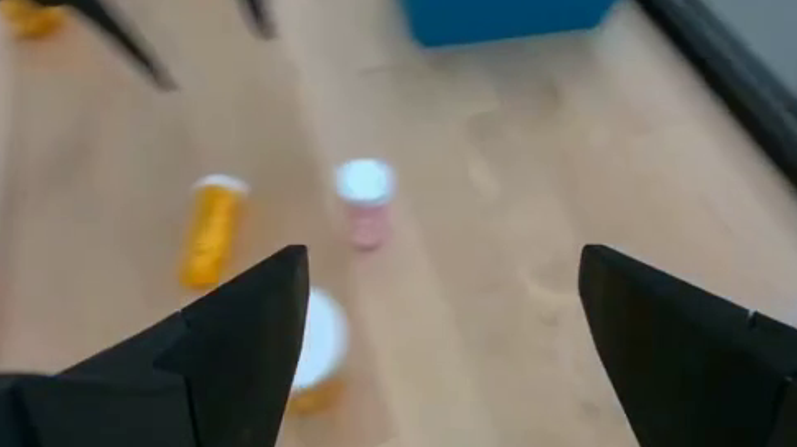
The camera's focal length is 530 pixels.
Would pushing the bottle located at [222, 189] to the left, as seen from the camera, move it toward the cap located at [365, 181]?
Answer:
No
Would the NumPy slice img[:, img.shape[1] // 2:] include the bottle located at [222, 189]?
Answer:
No
